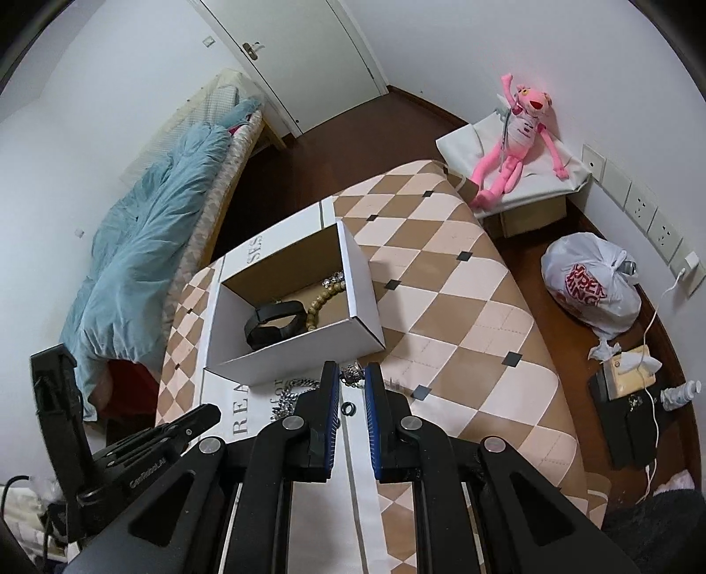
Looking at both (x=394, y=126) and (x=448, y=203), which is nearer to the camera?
(x=448, y=203)

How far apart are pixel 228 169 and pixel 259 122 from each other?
2.799 feet

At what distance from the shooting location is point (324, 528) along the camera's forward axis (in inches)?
7.23

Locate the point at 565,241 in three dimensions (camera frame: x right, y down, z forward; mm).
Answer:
(559, -154, 533)

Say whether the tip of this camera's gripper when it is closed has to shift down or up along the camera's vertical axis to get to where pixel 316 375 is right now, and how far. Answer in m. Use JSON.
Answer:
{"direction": "down", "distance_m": 0.041}

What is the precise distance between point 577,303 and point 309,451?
63.8cm

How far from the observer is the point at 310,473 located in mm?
62

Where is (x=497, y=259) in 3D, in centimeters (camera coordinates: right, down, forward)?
(15.1, -4.2, 24.9)

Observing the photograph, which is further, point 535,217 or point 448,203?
point 535,217

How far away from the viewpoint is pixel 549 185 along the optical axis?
0.529m

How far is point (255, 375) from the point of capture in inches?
10.71

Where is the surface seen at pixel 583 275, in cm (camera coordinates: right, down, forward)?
(47.6, -5.2, 40.5)

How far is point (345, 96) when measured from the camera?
6.102 ft

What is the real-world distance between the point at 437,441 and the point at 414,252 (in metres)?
0.257

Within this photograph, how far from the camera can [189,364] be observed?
386 millimetres

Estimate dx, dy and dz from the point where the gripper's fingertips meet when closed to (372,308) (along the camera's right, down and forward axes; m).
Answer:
(0.020, -0.029, 0.130)

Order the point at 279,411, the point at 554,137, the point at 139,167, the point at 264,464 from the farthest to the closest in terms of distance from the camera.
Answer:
1. the point at 139,167
2. the point at 554,137
3. the point at 279,411
4. the point at 264,464

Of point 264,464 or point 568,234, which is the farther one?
point 568,234

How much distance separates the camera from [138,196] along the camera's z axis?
4.801 feet

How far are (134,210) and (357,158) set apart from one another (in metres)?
1.651

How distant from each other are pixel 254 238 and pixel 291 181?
1.306 m

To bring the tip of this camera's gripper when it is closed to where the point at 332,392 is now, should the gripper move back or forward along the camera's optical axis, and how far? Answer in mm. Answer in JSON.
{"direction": "back", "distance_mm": 32}

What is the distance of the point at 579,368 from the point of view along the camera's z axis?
0.467m

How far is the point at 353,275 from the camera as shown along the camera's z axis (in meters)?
0.233

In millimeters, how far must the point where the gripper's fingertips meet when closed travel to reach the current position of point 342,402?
133

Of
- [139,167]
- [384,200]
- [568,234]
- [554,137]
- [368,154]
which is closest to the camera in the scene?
[384,200]

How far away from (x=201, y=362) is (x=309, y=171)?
4.936 ft
